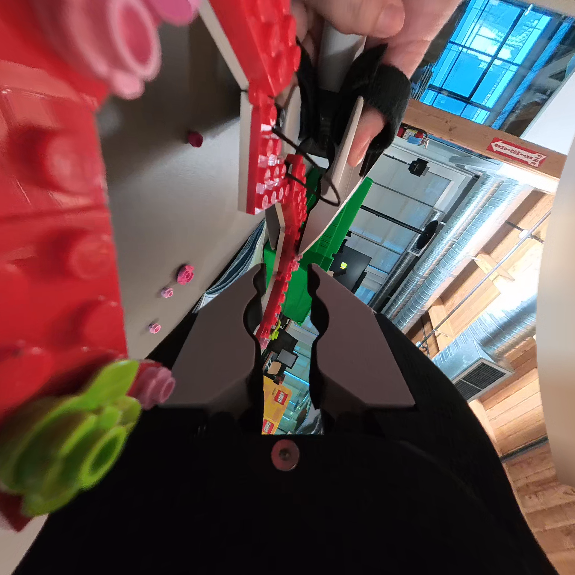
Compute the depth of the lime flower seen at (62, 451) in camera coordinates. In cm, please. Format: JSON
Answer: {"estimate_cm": 2.9}
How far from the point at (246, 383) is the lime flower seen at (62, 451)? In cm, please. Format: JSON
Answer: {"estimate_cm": 4.4}
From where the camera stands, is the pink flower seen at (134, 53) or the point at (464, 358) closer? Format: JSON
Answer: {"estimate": "pink flower seen at (134, 53)"}
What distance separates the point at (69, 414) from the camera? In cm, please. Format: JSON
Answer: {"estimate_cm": 3.2}
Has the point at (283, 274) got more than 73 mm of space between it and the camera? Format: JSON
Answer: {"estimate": true}
